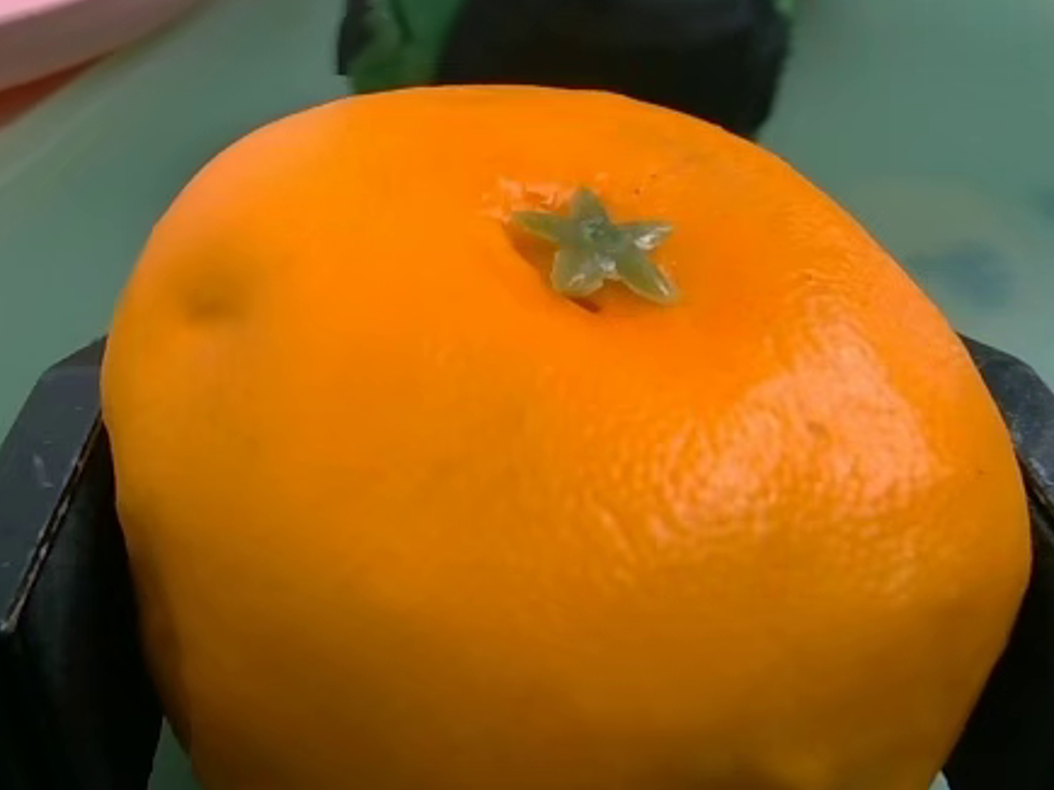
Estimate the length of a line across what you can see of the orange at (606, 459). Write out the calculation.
Actual span ≈ 6.1 cm
Edge pixels: (115, 459), (1014, 459)
Span in pixels = 1014 - 115 = 899 px
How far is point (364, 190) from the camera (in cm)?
6.9
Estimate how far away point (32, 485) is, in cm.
6.7
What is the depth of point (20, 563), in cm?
6.1
